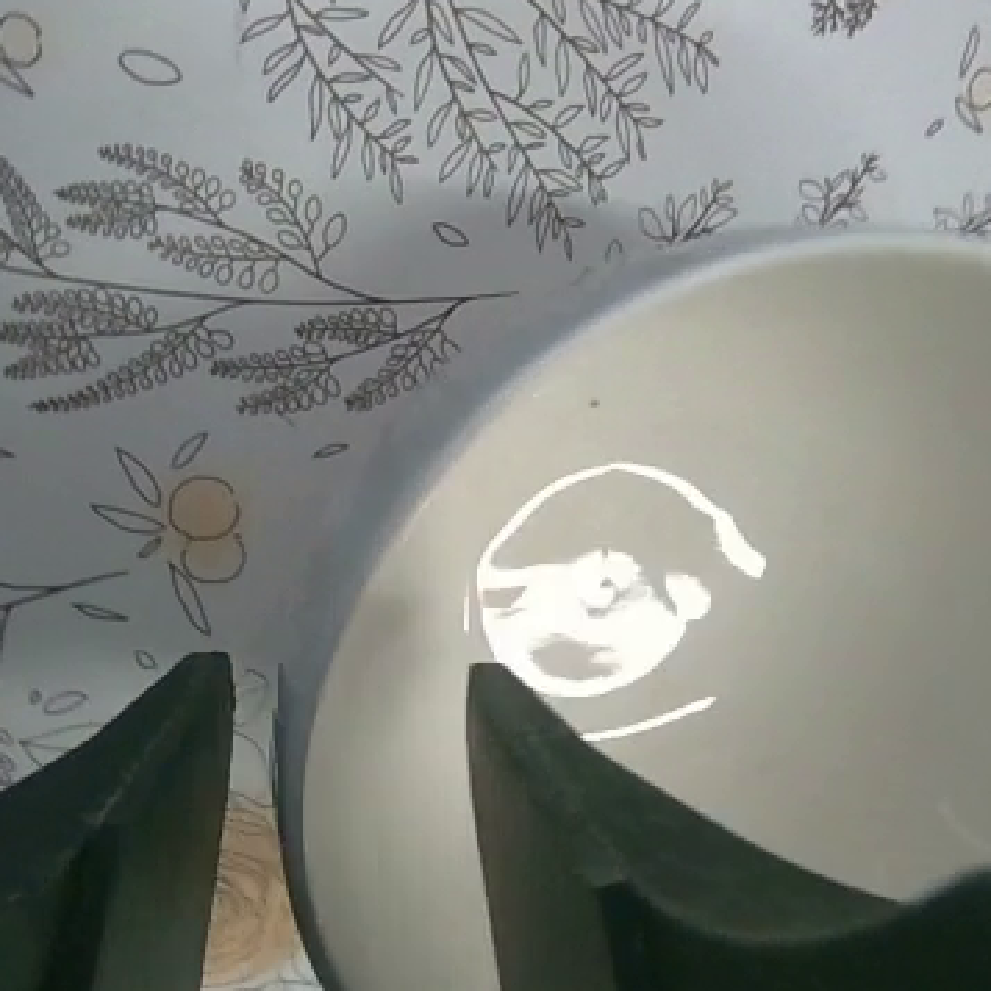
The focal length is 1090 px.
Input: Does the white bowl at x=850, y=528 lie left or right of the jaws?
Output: right
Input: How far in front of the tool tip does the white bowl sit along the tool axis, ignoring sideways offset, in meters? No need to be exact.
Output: 0.02
